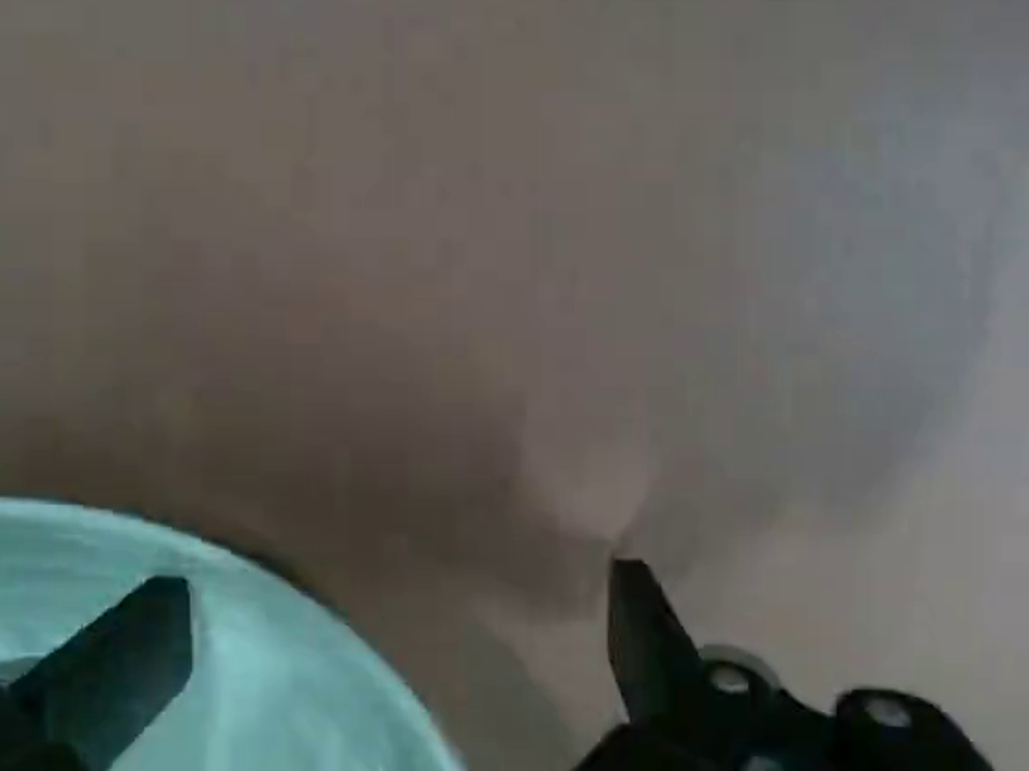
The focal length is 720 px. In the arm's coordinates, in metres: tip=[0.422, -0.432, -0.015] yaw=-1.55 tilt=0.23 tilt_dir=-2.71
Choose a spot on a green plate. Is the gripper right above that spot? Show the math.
Green plate: at (281, 670)
Where the gripper would land: (403, 570)
Offset right in the image ≈ -0.025 m
Offset up in the image ≈ -0.013 m
Image right, in the arm's axes = (cos(yaw), sin(yaw)) = (cos(-1.55), sin(-1.55)) = (0.021, -1.000)
Image up, in the arm's axes = (-sin(yaw), cos(yaw)) = (1.000, 0.021)
Move = offset right × image right + offset up × image up = -0.025 × (0.021, -1.000) + (-0.013) × (1.000, 0.021) = (-0.014, 0.025) m
Target = tip + move = (0.422, -0.432) + (-0.014, 0.025) = (0.408, -0.407) m
Distance to move = √((-0.014)² + 0.025²) = 0.029 m
Lined up (within 0.02 m)? 0.029 ≥ 0.02, so no
